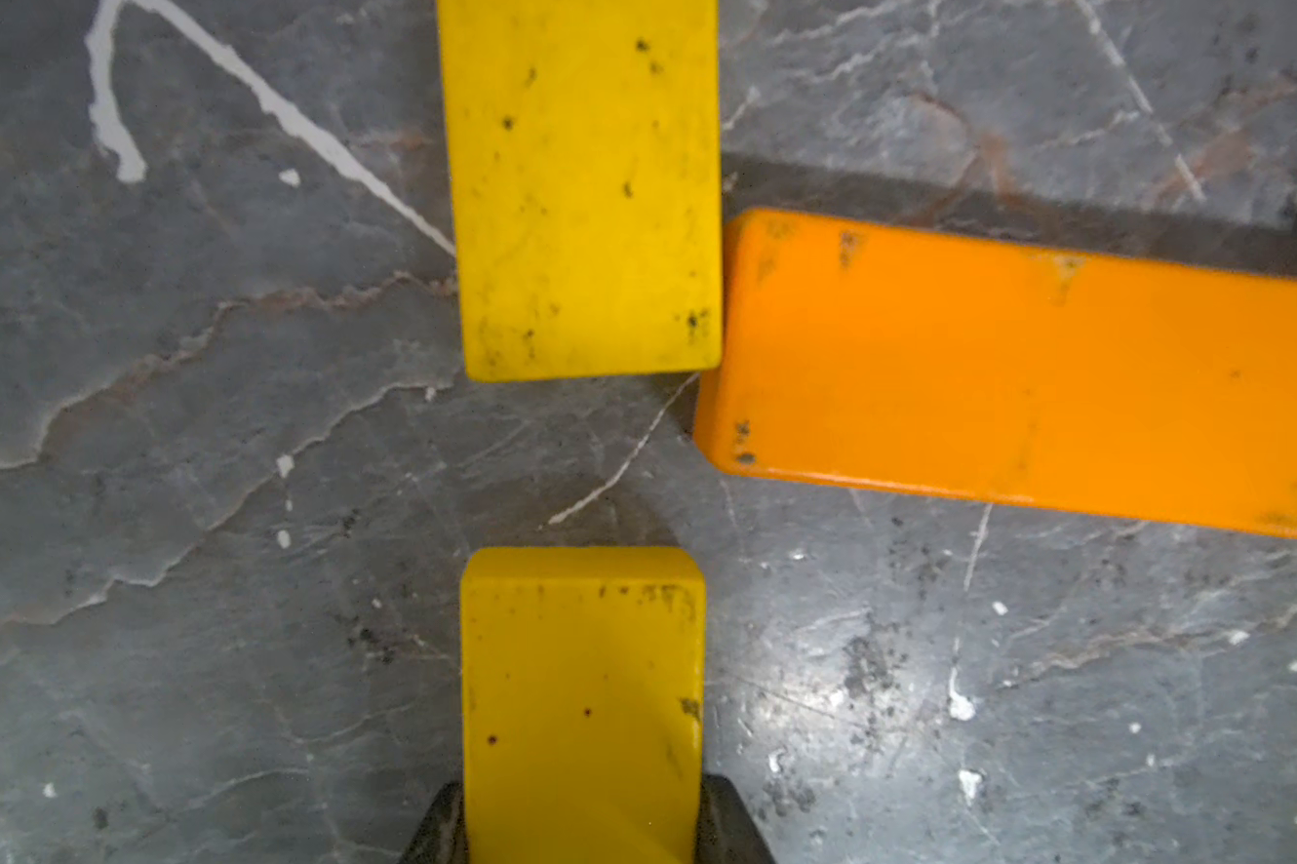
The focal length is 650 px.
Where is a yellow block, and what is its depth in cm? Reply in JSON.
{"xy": [585, 622], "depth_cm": 7.2}
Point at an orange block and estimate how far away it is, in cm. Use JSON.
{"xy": [950, 367], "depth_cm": 7.5}
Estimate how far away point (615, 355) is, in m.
0.073
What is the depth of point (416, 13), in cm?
8.0
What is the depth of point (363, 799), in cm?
9.7
